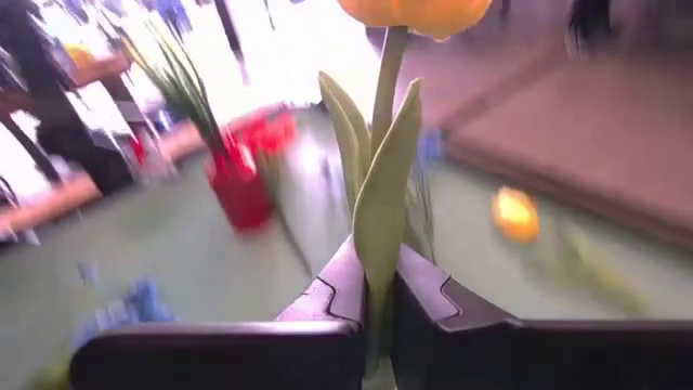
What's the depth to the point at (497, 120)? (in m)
Estimated at 2.087 m.

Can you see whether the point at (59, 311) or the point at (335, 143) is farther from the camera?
That would be the point at (335, 143).

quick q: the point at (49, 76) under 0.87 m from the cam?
yep

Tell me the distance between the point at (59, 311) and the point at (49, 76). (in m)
Best guess: 0.294 m.

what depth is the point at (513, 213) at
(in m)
It's 0.366 m away.

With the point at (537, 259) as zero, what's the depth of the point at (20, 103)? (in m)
Depth difference is 0.092 m.

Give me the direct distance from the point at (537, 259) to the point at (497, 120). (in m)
Roughly 1.951 m.

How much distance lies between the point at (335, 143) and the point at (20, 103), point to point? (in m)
Around 0.419 m.

